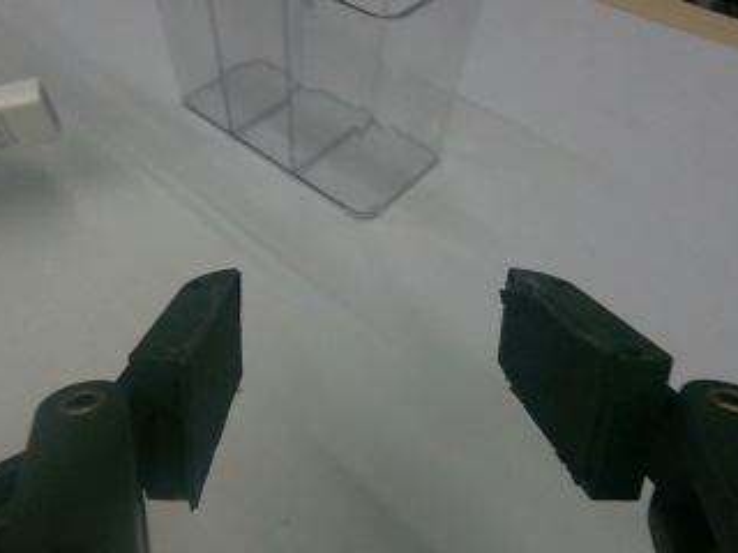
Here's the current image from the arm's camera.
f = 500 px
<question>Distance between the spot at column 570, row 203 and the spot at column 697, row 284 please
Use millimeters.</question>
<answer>58 mm.</answer>
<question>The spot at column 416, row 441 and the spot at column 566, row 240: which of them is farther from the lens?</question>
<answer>The spot at column 566, row 240.</answer>
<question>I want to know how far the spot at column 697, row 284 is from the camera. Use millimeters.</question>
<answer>208 mm.</answer>
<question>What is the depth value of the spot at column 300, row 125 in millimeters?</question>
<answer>204 mm.</answer>
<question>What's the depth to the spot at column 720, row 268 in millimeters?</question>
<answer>214 mm.</answer>
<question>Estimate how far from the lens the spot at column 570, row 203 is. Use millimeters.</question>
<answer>230 mm.</answer>
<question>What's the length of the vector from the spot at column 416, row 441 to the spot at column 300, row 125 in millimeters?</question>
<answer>130 mm.</answer>
